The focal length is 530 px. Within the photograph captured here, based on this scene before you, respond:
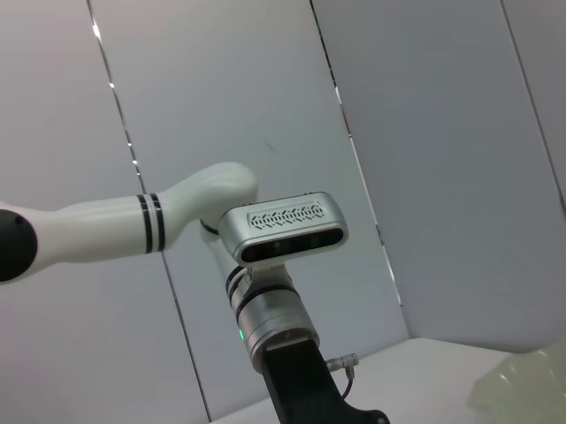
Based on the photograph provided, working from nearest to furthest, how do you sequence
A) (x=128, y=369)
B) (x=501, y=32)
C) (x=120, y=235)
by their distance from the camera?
(x=120, y=235) < (x=501, y=32) < (x=128, y=369)

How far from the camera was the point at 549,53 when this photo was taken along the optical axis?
0.645 metres

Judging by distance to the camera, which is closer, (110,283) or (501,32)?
(501,32)

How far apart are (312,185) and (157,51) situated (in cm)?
36.4

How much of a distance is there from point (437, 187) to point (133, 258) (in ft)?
1.682

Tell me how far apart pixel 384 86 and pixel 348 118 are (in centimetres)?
14.0

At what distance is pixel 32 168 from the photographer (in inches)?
33.34

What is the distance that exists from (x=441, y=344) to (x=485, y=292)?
15.2 cm

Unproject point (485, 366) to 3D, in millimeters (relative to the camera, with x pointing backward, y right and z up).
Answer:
(-776, 282, -220)

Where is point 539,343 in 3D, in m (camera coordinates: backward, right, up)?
(-0.762, 0.352, -0.183)

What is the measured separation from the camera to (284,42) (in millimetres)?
1023

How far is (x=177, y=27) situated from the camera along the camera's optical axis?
952 mm

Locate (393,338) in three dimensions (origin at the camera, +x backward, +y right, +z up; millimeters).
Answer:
(-1032, 201, -241)

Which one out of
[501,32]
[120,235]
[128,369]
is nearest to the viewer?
[120,235]

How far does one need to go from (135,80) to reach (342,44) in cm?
38.3

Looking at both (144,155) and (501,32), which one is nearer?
(501,32)

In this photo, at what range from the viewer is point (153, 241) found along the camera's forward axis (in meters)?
0.498

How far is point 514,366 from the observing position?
0.588 m

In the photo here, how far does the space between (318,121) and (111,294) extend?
489 millimetres

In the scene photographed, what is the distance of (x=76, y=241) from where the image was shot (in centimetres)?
46.6

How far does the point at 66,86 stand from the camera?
878 mm

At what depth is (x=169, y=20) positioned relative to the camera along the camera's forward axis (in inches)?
37.33

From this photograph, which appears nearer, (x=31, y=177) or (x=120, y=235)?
(x=120, y=235)
